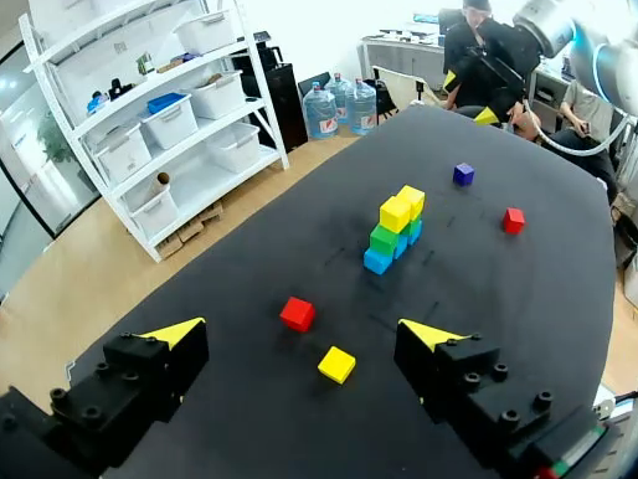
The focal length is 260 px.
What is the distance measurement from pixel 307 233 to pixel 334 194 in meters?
0.106

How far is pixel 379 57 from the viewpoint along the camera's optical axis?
2.396 metres

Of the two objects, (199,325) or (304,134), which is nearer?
(199,325)

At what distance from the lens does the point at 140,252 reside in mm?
1505

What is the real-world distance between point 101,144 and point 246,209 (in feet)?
3.266

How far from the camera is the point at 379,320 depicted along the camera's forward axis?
0.317m

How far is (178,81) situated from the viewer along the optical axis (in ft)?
4.335

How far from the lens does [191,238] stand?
152.6cm

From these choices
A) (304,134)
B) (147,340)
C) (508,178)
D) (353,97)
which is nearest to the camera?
(147,340)

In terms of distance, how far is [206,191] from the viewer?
5.059ft

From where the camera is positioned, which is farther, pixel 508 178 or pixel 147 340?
pixel 508 178

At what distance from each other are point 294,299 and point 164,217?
1377 mm

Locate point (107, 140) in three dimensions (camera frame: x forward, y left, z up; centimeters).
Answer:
(94.0, 107.5, 49.8)

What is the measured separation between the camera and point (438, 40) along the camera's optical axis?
162.7 centimetres

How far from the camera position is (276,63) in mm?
1568

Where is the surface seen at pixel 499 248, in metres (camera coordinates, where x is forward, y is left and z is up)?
(0.349, -0.292, -0.018)

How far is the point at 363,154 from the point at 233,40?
3.822ft

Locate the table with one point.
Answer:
(288, 452)
